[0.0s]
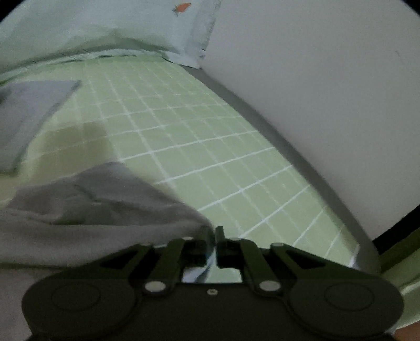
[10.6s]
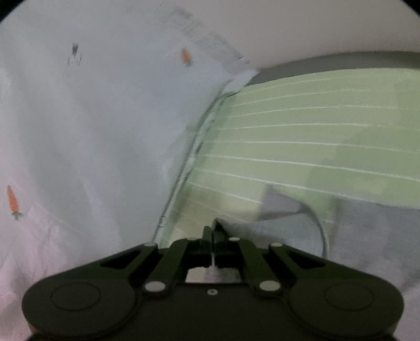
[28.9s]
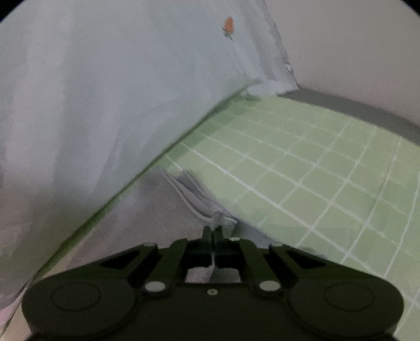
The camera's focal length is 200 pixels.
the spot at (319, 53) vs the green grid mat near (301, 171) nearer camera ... The green grid mat near (301, 171)
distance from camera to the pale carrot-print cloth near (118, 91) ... 21cm
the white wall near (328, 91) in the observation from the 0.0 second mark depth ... 28cm
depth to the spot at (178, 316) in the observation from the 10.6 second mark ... 4cm
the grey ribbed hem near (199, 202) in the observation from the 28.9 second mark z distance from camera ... 24cm
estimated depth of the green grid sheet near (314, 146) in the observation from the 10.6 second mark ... 24cm
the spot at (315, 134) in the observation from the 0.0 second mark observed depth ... 33cm
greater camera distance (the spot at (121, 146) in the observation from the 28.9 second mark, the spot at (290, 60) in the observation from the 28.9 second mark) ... The spot at (290, 60) in the observation from the 28.9 second mark
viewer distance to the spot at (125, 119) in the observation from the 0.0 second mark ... 28cm
